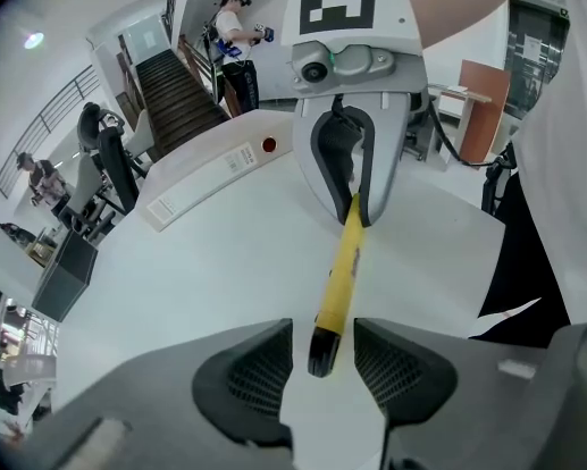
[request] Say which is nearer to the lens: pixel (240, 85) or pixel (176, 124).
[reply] pixel (240, 85)
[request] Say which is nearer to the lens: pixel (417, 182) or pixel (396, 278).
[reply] pixel (396, 278)
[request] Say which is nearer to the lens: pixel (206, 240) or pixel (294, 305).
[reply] pixel (294, 305)
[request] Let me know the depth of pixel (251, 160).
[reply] approx. 277 mm
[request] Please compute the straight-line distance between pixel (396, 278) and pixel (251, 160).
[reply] approx. 273 mm
